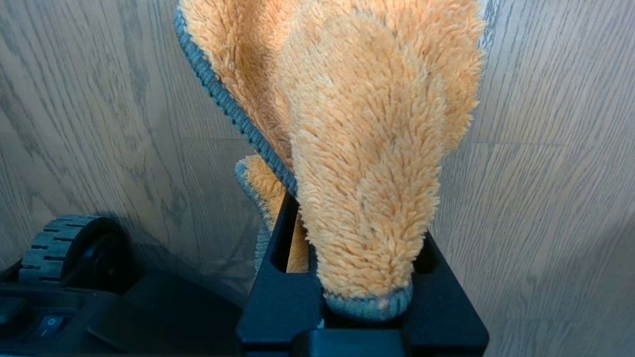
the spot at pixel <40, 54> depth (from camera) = 39 centimetres
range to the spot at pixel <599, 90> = 39 centimetres
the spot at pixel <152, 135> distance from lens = 43 centimetres
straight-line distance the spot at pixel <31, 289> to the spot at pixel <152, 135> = 21 centimetres
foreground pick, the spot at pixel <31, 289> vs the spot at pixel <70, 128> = the spot at pixel <31, 289>
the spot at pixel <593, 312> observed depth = 56 centimetres
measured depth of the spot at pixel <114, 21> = 38 centimetres
